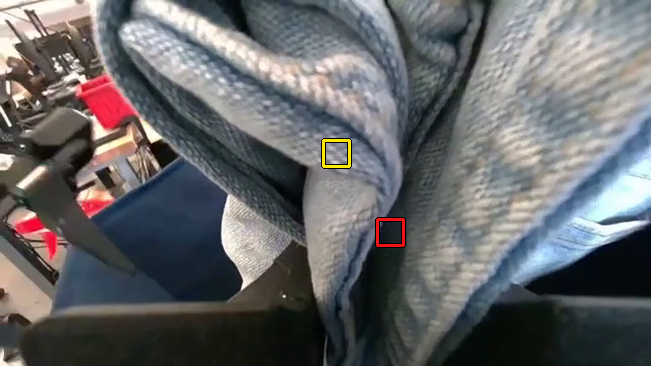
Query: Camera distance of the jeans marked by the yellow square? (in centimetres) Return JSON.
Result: {"value_cm": 7.0}
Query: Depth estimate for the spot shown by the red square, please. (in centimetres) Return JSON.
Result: {"value_cm": 8.6}
